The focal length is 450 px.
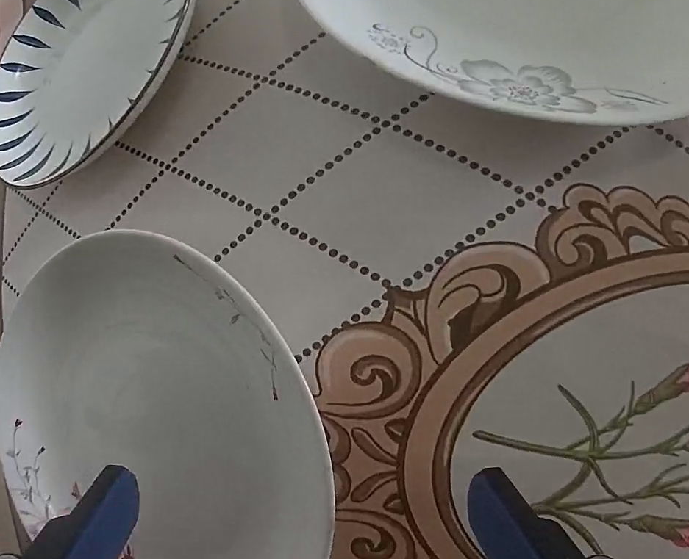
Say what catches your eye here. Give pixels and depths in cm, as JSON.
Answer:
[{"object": "blue-leaf plate", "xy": [93, 55], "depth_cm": 23.4}, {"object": "peony plate", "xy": [173, 422], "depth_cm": 19.6}]

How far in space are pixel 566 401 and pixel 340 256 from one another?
10.3 centimetres

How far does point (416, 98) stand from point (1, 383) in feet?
0.844

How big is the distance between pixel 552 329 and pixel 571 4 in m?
0.146

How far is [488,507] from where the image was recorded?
3.73 inches

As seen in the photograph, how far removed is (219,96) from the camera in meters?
0.202

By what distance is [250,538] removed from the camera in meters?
0.180

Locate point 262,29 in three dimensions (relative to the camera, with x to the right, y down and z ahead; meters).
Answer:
(-0.037, -0.126, 0.199)

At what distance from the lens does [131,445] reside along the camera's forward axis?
20.3 centimetres

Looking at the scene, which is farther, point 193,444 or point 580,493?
point 193,444

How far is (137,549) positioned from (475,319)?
210 millimetres

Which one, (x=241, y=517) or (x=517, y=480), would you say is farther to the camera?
(x=241, y=517)

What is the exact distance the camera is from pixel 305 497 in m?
0.155

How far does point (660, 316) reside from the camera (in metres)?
0.142

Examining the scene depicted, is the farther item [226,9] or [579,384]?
[226,9]

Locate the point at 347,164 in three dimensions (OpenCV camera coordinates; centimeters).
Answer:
(0.2, -4.7, 18.1)

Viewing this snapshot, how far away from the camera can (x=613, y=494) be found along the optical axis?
0.140 metres

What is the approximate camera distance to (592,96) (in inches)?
5.54
